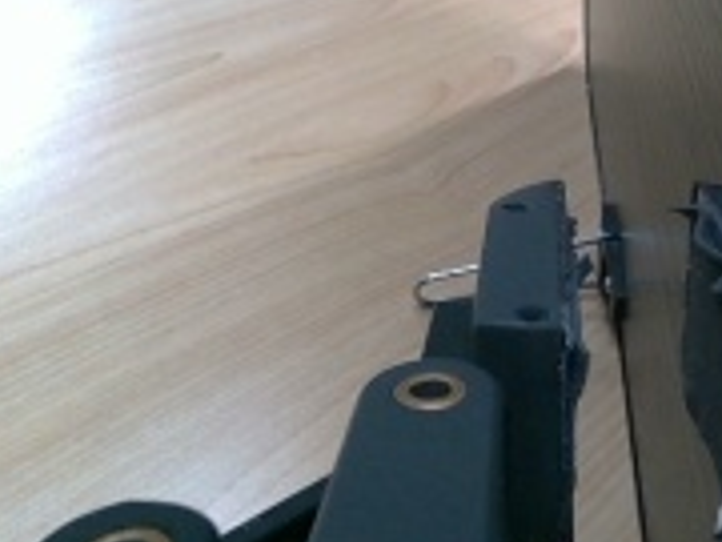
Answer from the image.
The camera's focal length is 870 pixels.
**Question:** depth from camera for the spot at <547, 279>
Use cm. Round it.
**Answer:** 9

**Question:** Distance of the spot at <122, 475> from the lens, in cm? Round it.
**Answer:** 25

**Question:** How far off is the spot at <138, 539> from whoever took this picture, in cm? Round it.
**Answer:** 7

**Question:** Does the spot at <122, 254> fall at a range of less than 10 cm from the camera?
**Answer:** no

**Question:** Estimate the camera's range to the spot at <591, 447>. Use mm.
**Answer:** 275

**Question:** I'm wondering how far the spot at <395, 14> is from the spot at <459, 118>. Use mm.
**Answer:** 74

